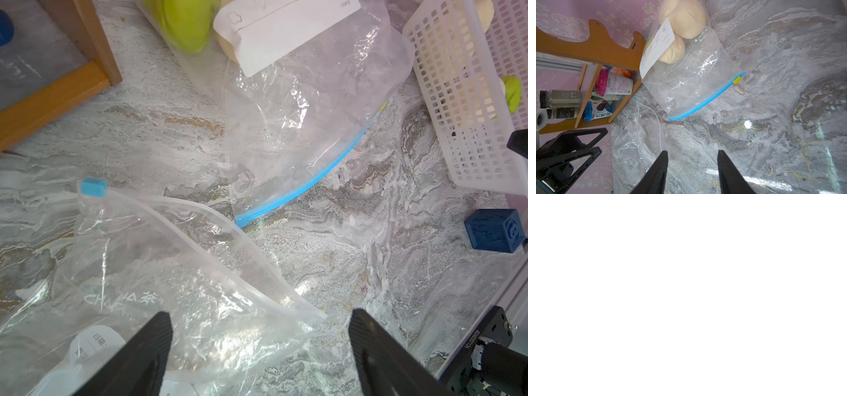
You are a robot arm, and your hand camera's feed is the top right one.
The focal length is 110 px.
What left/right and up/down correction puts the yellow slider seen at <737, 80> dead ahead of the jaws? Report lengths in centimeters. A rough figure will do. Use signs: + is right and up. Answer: [9, 1]
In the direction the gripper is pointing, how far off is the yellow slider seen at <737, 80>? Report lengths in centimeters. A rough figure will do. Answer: 15
